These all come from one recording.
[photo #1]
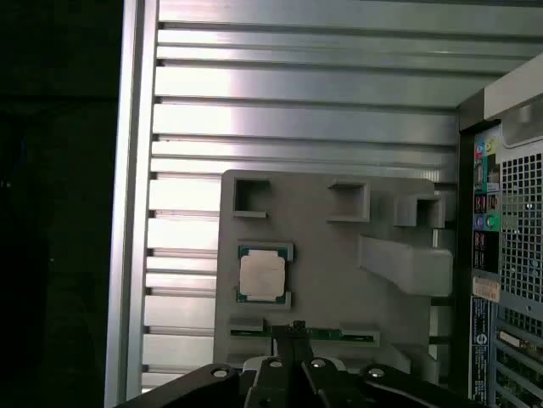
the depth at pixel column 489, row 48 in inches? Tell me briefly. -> That's 14 in.
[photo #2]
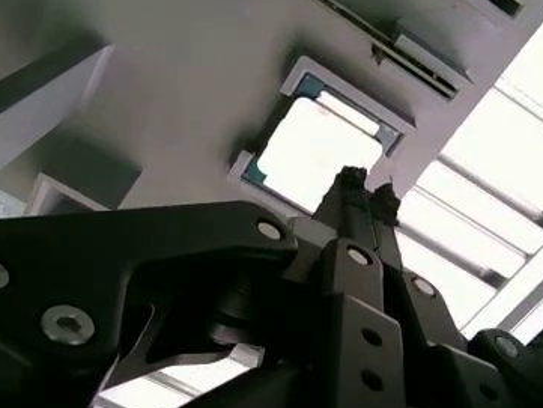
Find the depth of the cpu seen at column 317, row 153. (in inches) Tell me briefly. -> It's 10 in away.
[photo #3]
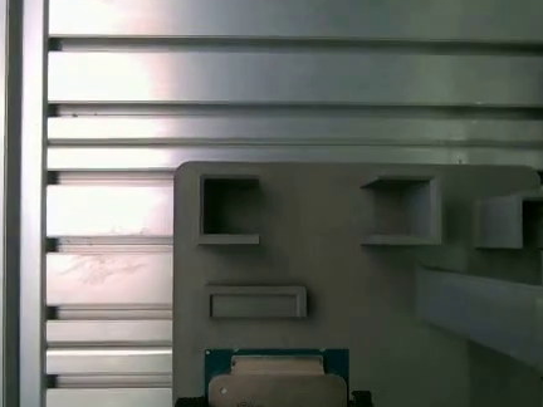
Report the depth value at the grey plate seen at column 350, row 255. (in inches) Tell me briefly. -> The depth is 12 in.
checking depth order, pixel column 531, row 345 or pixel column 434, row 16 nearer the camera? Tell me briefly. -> I'd say pixel column 531, row 345.
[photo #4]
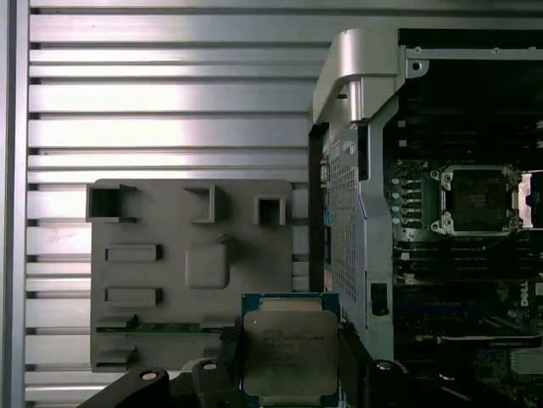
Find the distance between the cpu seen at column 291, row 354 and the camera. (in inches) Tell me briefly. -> Approximately 6 in.
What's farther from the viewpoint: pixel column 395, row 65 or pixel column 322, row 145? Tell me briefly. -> I'd go with pixel column 322, row 145.
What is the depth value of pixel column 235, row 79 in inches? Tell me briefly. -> Estimated at 15 in.
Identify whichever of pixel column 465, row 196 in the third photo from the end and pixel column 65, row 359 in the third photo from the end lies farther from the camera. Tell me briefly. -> It would be pixel column 465, row 196 in the third photo from the end.
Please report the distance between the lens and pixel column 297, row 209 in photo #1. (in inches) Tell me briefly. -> It's about 13 in away.
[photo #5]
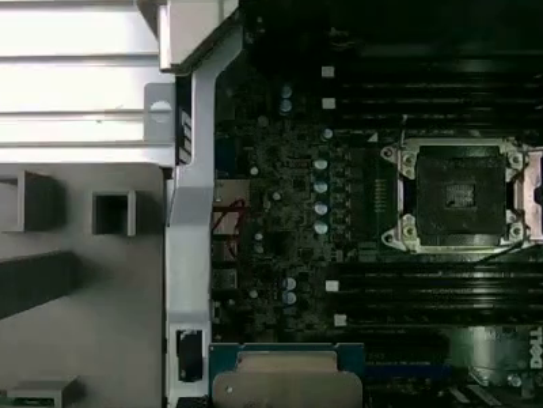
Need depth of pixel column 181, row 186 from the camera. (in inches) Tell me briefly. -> 9 in or so.
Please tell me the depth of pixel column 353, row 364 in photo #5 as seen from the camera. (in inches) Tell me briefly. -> About 6 in.
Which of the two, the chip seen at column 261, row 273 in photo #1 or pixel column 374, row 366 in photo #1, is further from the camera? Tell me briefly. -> Looks like the chip seen at column 261, row 273 in photo #1.
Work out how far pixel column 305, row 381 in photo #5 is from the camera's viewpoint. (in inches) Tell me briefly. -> Depth: 6 in.
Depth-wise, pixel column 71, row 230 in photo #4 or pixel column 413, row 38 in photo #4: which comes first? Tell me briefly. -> Pixel column 413, row 38 in photo #4 is closer.
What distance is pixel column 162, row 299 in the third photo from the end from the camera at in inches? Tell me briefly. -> Pixel column 162, row 299 in the third photo from the end sits about 11 in away.
